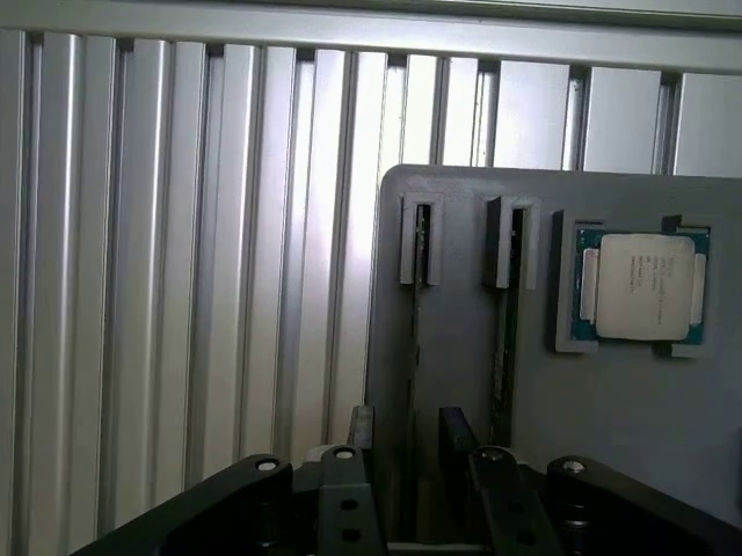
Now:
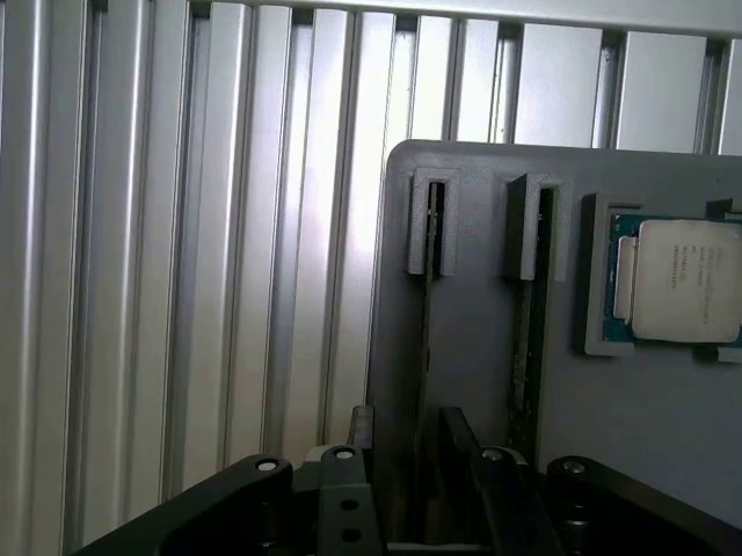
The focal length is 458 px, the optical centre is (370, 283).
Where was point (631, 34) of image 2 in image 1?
[594, 69]
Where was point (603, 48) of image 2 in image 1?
[571, 79]
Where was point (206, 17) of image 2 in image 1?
[220, 56]
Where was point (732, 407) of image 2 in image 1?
[686, 396]
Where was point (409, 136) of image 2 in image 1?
[401, 160]
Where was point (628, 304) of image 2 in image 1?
[592, 307]
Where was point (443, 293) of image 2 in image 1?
[430, 300]
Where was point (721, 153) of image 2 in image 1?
[676, 172]
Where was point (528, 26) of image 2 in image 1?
[504, 62]
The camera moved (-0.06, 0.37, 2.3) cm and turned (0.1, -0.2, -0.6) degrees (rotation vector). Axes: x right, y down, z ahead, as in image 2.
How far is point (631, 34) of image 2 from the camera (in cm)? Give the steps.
Same point in image 1: (594, 69)
Lens distortion: small
With the camera's turn undone = (594, 69) rotated by (-0.1, 0.2, 0.6) degrees = (598, 72)
Disparity in y = 72 − 34 = 38 px
Pixels from centre = 72 − 283 = -211 px
Depth = (focal length × move down − pixels from centre × move ahead) / disparity = (458 × 0.37 − (-211) × 2.3) / 38 = (169.46 − (-485.3)) / 38 = 654.76 / 38 = 17.2 cm
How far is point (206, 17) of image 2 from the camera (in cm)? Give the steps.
Same point in image 1: (220, 56)
Lens distortion: small
With the camera's turn undone = (220, 56) rotated by (-0.1, 0.2, 0.6) degrees = (224, 56)
Disparity in y = 56 − 17 = 39 px
Pixels from centre = 56 − 283 = -227 px
Depth = (focal length × move down − pixels from centre × move ahead) / disparity = (458 × 0.37 − (-227) × 2.3) / 39 = (169.46 − (-522.1)) / 39 = 691.56 / 39 = 17.7 cm
